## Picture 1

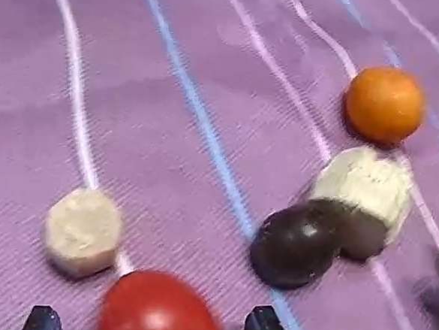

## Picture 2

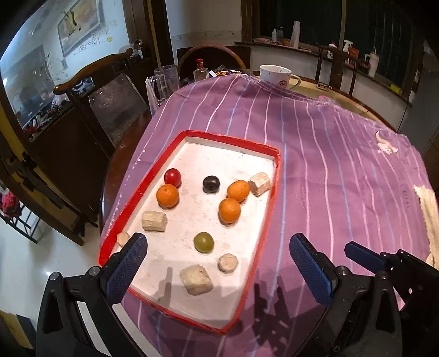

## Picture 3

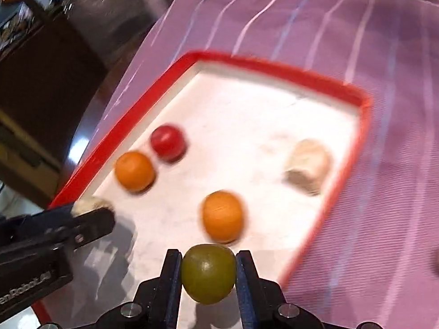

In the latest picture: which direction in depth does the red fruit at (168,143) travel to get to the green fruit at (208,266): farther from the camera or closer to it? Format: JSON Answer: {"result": "closer"}
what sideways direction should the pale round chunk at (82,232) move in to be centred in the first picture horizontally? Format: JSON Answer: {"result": "right"}
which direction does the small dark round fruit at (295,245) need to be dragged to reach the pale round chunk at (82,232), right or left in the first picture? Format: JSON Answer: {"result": "left"}
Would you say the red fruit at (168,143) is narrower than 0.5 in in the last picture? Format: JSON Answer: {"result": false}
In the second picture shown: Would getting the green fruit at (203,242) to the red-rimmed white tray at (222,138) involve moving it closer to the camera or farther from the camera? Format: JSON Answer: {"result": "farther"}
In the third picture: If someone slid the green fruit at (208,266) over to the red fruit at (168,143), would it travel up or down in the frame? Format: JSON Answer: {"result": "up"}
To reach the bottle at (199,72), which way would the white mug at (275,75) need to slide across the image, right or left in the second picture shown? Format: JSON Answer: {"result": "left"}
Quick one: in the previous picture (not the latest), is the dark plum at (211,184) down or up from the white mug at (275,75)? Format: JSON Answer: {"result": "down"}
